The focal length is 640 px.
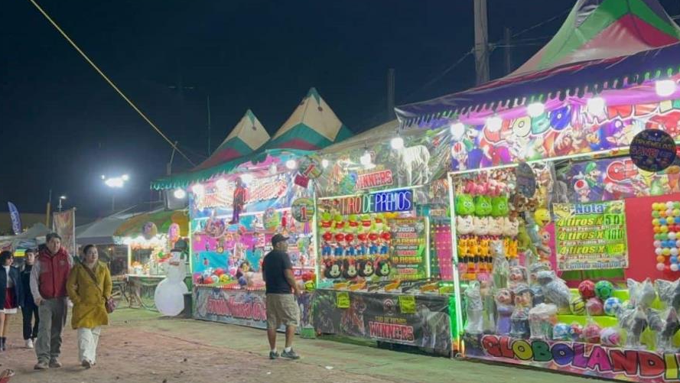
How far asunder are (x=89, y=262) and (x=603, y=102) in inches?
276

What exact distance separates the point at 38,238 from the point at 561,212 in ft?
93.0

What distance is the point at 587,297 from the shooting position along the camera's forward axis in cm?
822

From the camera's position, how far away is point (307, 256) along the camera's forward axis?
12.5 meters

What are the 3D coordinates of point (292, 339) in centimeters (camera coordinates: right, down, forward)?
(-75, 236, 1027)

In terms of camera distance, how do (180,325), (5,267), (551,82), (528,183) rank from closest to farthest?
(551,82), (528,183), (5,267), (180,325)

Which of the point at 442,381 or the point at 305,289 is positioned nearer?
the point at 442,381

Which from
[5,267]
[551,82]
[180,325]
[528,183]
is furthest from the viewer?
[180,325]

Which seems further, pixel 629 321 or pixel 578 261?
pixel 578 261

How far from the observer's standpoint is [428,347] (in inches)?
371

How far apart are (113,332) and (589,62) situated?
10.5m

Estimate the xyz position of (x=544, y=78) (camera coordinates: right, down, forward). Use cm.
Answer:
(228, -127, 716)

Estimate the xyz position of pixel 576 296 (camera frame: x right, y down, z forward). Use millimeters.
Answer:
(3081, 1376, 8373)

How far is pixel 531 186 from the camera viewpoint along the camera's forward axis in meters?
8.48

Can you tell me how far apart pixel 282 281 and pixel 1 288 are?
5.09m

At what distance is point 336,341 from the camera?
1119 centimetres

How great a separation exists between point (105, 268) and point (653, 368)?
6989mm

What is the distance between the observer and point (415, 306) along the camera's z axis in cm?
965

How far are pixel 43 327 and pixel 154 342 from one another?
285 centimetres

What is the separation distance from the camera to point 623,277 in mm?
9056

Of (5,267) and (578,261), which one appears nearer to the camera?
(578,261)

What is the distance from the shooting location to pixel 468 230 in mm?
9319

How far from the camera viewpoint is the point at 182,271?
1615 cm
